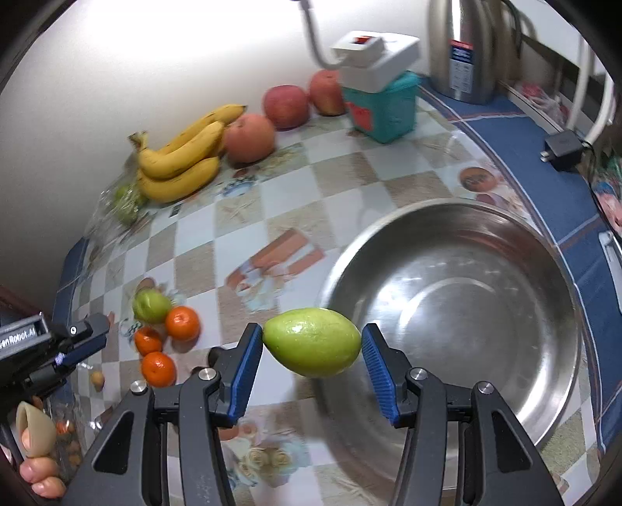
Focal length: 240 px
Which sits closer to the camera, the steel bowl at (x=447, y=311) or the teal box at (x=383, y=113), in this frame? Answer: The steel bowl.
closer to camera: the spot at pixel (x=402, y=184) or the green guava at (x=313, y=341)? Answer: The green guava at (x=313, y=341).
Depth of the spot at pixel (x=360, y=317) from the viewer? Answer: 18 cm.
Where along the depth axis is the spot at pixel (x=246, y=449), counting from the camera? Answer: 16 cm.
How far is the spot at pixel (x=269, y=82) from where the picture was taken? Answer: 31 cm.
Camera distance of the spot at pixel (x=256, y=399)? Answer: 18 cm.
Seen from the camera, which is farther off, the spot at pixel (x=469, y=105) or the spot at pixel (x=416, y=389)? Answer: The spot at pixel (x=469, y=105).
